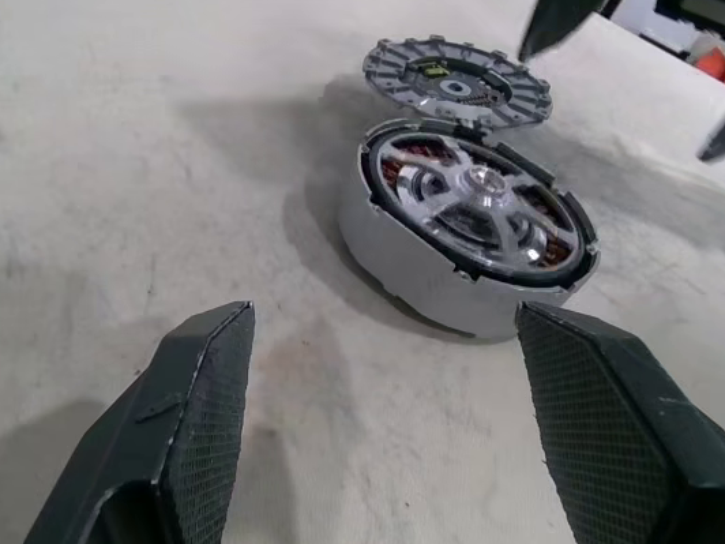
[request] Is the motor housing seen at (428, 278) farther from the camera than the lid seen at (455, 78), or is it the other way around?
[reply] The lid.
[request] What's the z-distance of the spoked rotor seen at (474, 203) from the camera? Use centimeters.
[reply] About 15.9 cm from the camera.
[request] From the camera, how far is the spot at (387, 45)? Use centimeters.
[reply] It's roughly 21.8 cm from the lens.
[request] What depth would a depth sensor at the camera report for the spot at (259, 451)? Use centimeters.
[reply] It's 11.2 cm away.
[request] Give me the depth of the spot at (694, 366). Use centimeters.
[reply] Maybe 19.0 cm.
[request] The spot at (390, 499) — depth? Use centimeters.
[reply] That's 11.6 cm.
